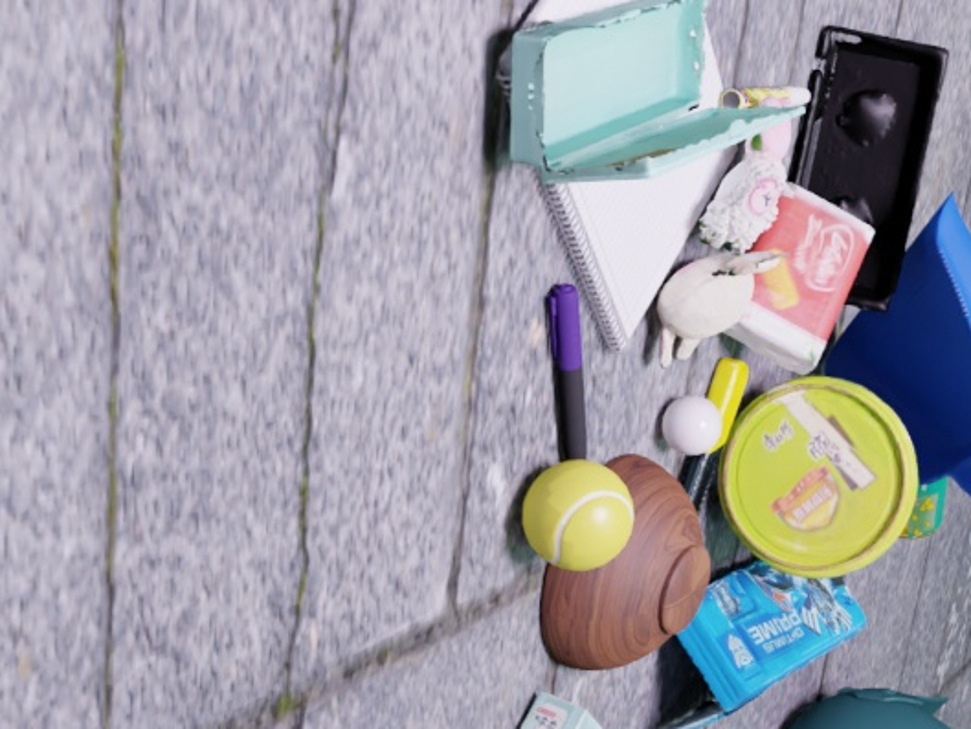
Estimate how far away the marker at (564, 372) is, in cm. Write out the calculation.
Edges: (562, 283), (570, 459)
Actual size parallel to the image plane ~ 10.4 cm
Size in pixels = sqrt((570 - 562)**2 + (459 - 283)**2) = 176 px
Focal length ~ 1680 px
Distance from the camera = focal length * actual size / size in pixels = 1680 * 10.4 / 176 = 99.3 cm
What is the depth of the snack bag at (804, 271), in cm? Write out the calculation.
Edges: (832, 203), (763, 356)
Actual size parallel to the image plane ~ 11.6 cm
Size in pixels = sqrt((832 - 763)**2 + (356 - 203)**2) = 168 px
Distance from the camera = focal length * actual size / size in pixels = 1680 * 11.6 / 168 = 116.0 cm
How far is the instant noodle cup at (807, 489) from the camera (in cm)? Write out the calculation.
Edges: (818, 375), (818, 578)
Actual size parallel to the image plane ~ 15.1 cm
Size in pixels = 578 - 375 = 203 px
Distance from the camera = focal length * actual size / size in pixels = 1680 * 15.1 / 203 = 125.0 cm
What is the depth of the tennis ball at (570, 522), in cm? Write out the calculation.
Edges: (520, 515), (635, 515)
Actual size parallel to the image plane ~ 6.8 cm
Size in pixels = 635 - 520 = 115 px
Distance from the camera = focal length * actual size / size in pixels = 1680 * 6.8 / 115 = 99.3 cm
